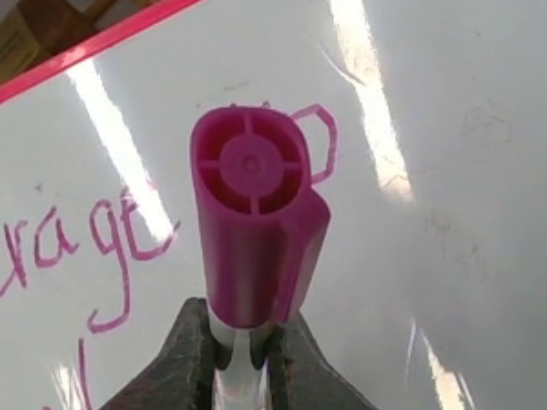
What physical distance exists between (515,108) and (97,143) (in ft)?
0.44

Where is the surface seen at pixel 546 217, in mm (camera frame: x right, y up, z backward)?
(67, -3, -176)

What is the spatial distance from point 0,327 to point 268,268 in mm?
213

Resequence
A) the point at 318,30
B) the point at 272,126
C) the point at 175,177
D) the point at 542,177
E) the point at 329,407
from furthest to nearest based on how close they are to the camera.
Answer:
the point at 175,177
the point at 318,30
the point at 542,177
the point at 329,407
the point at 272,126

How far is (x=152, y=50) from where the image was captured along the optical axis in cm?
22.6

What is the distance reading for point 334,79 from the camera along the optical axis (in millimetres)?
200

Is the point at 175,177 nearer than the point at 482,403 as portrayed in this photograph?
No

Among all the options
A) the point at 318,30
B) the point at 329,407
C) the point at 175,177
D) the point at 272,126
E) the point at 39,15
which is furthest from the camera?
the point at 39,15

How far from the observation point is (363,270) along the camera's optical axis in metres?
0.20

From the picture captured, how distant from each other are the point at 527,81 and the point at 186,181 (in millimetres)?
104

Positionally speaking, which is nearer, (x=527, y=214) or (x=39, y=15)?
(x=527, y=214)

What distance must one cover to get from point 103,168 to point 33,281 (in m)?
0.05

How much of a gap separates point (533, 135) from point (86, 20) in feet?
1.57

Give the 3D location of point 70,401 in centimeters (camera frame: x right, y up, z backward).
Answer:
(-7.3, -7.0, -25.2)

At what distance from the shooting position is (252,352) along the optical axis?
11.7 cm

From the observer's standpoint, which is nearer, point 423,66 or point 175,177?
point 423,66

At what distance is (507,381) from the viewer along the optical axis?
182 mm

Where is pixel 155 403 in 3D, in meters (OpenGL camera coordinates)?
(-0.015, -0.026, -0.092)

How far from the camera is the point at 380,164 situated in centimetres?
19.5

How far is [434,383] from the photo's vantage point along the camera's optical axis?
0.19 m

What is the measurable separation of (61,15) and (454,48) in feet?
1.44

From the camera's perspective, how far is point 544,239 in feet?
0.58

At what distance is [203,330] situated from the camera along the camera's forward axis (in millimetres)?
123
